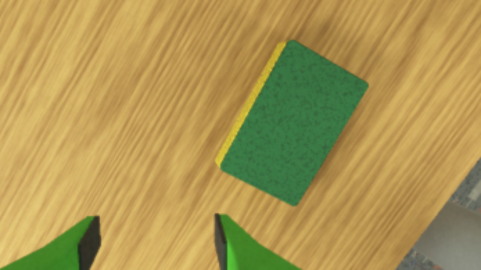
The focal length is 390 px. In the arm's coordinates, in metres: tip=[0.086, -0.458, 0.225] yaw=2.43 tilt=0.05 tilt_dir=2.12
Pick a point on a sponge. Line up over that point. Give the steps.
Sponge: pixel (290, 122)
Going straight down, the gripper lands at: (158, 161)
Error right in the image ≈ 0.092 m
Error up in the image ≈ 0.032 m
Image right, in the arm's axes = (cos(yaw), sin(yaw)) = (cos(2.43), sin(2.43)) = (-0.757, 0.653)
Image up, in the arm's axes = (-sin(yaw), cos(yaw)) = (-0.653, -0.757)
Move = error right * image right + error up * image up = 0.092 * (-0.757, 0.653) + 0.032 * (-0.653, -0.757) = (-0.091, 0.036) m
Target = tip + move = (0.086, -0.458) + (-0.091, 0.036) = (-0.005, -0.422) m
Distance to move = sqrt((-0.091)^2 + 0.036^2) = 0.098 m
Lined up before moving (within 0.02 m)? 0.098 >= 0.02, so no
